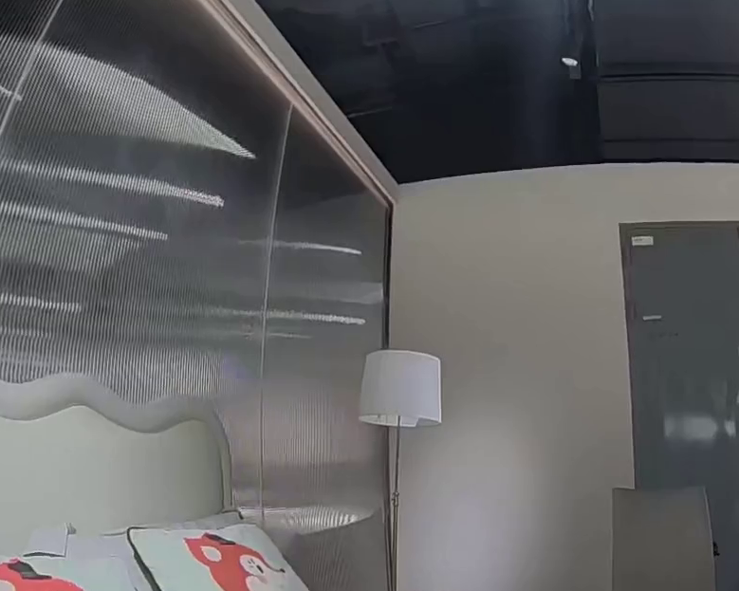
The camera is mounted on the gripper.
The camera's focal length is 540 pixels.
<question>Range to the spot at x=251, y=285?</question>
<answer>2101mm</answer>
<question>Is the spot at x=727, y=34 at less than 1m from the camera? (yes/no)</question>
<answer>no</answer>
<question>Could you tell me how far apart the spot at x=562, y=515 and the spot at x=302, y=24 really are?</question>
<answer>3408mm</answer>
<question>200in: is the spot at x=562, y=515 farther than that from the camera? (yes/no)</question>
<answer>no</answer>
